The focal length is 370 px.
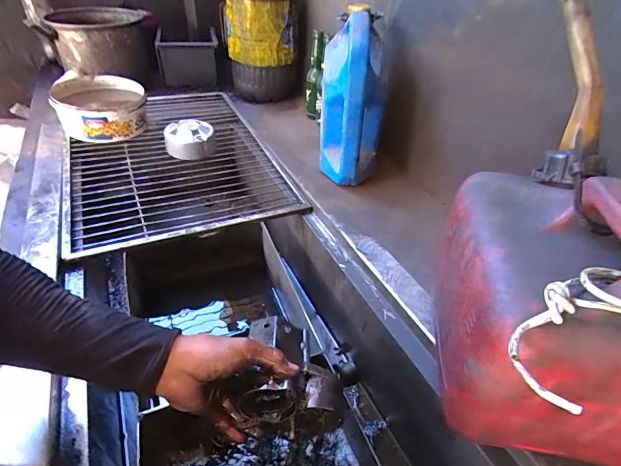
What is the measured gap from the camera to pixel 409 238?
61.8 centimetres

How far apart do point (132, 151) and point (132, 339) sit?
638mm

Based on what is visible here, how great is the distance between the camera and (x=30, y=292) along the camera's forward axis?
0.332 metres

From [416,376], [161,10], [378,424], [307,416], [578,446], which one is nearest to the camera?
[578,446]

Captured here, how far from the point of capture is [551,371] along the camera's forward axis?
271mm

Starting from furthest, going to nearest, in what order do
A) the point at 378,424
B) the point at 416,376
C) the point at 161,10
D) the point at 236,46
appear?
the point at 161,10 → the point at 236,46 → the point at 378,424 → the point at 416,376

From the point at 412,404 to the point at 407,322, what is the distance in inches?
4.41

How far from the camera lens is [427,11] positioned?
0.639m

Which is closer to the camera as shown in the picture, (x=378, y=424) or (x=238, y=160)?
(x=378, y=424)

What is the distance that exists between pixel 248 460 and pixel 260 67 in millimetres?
965

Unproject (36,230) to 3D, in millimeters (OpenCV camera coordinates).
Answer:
(-449, -4, 598)

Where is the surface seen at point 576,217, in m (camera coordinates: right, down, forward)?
(0.238, -0.014, 0.327)

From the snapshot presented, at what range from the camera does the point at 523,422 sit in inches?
12.44

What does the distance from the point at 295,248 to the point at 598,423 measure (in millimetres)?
618

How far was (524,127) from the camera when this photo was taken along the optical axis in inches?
23.20

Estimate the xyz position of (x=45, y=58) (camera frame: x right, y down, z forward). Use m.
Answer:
(-0.962, -0.634, 1.327)

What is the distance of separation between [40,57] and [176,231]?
119.7 centimetres

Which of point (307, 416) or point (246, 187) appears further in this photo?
point (246, 187)

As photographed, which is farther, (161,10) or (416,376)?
(161,10)

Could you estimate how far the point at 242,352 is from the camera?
380mm

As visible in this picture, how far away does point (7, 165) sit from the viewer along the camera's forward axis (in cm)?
113.1

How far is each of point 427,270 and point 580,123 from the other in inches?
11.05

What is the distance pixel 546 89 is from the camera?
530mm
